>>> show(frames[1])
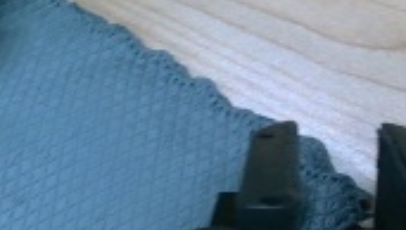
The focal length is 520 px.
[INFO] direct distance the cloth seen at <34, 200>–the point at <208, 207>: 0.033 metres
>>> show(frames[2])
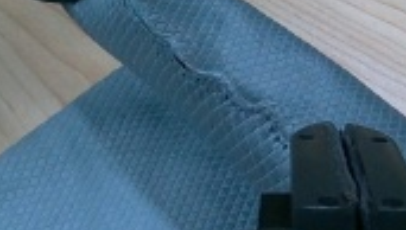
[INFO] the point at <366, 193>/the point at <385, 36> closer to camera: the point at <366, 193>
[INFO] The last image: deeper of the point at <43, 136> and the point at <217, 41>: the point at <43, 136>
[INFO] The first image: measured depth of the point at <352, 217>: 0.092 metres
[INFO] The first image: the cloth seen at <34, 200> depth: 0.105 metres
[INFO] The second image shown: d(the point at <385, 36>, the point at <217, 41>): 0.068 metres
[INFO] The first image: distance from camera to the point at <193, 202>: 0.099 metres
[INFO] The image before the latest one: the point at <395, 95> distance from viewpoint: 0.117 metres
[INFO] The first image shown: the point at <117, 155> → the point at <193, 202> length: 0.019 metres
